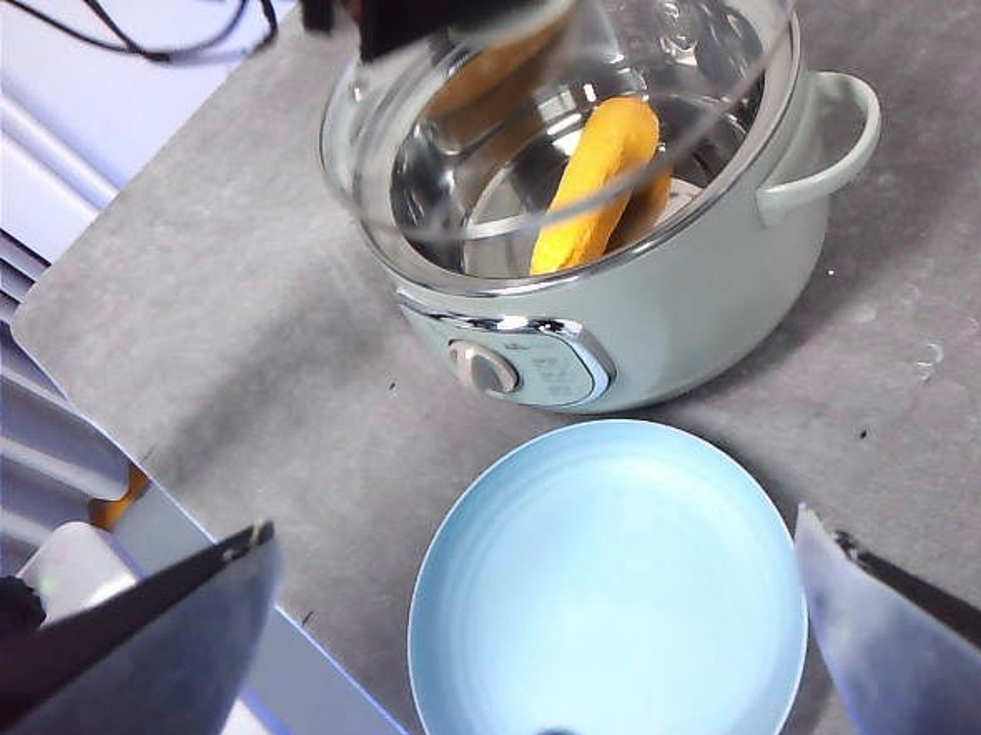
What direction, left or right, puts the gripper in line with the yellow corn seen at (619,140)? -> Right
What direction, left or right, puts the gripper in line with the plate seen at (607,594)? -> Right
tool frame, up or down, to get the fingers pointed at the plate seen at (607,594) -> Down
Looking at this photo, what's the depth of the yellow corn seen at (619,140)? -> 41.9 cm
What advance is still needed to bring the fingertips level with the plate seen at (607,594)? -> 20.6 cm
